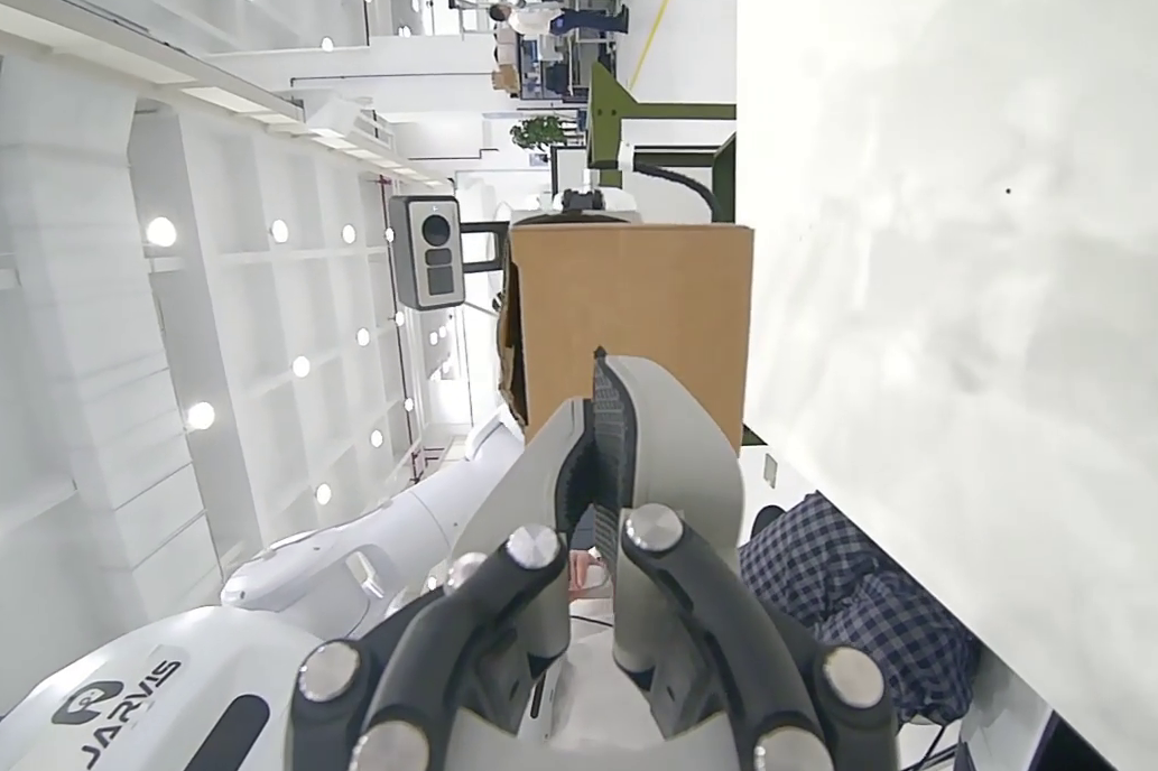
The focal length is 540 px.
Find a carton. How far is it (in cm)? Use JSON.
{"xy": [631, 318], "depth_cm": 18.1}
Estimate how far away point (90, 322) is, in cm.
366.2
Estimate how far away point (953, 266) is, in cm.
32.2
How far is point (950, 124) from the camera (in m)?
0.31
